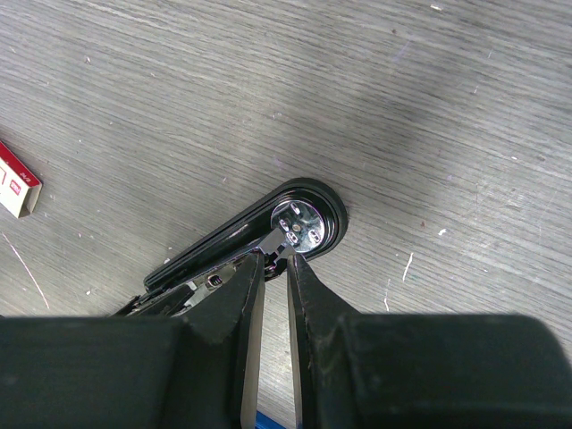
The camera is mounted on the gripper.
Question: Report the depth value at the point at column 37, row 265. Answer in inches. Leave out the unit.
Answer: 12.1

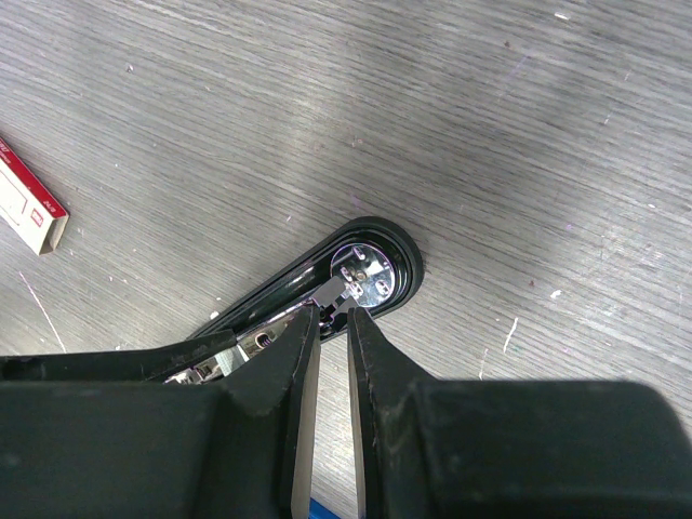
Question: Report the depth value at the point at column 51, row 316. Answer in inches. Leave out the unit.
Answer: 12.5

